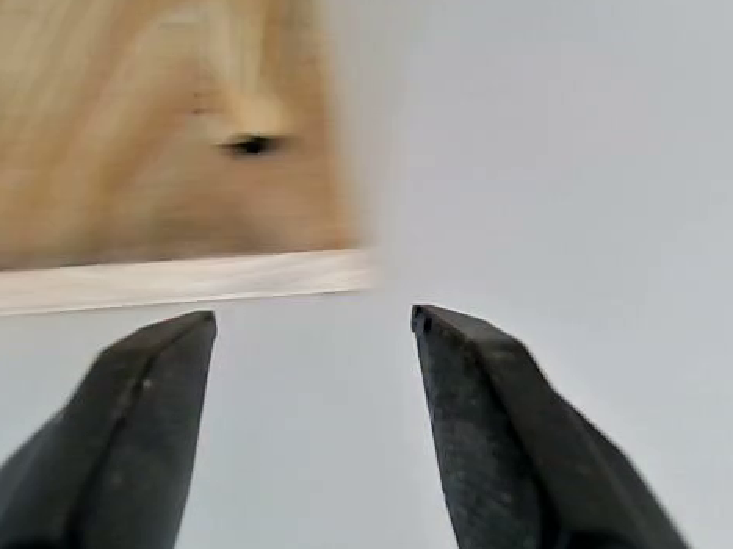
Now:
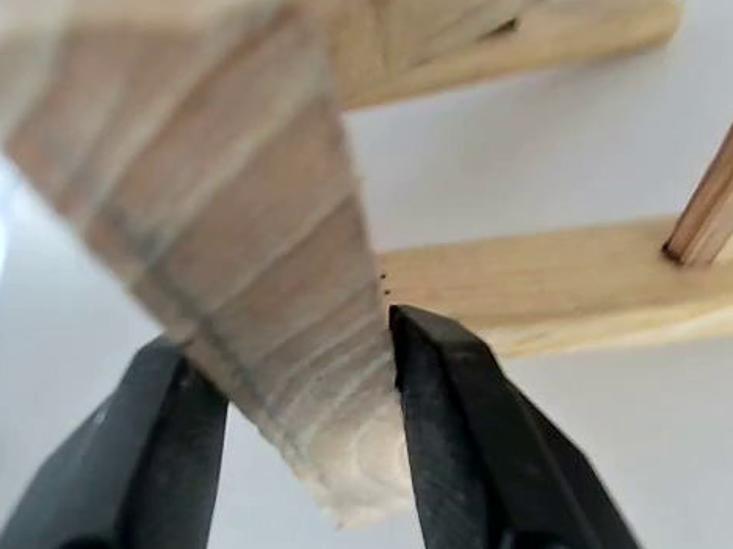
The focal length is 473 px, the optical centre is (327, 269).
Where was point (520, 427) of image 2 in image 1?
on the gripper
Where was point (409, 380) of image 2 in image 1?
on the gripper
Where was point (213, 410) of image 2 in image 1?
on the gripper
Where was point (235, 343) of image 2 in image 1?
moved
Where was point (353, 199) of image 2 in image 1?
moved
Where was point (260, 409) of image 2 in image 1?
moved
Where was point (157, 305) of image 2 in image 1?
moved
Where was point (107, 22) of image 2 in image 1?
moved
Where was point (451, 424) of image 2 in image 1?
on the gripper
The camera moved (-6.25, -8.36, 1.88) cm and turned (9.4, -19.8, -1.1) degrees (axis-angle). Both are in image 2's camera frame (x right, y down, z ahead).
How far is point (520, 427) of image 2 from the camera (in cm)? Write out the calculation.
Same point in image 1: it moves with the camera, so can't triangulate
Depth ≈ 6.2 cm
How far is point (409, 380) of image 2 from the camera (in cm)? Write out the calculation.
Same point in image 1: it moves with the camera, so can't triangulate
Depth ≈ 8.3 cm
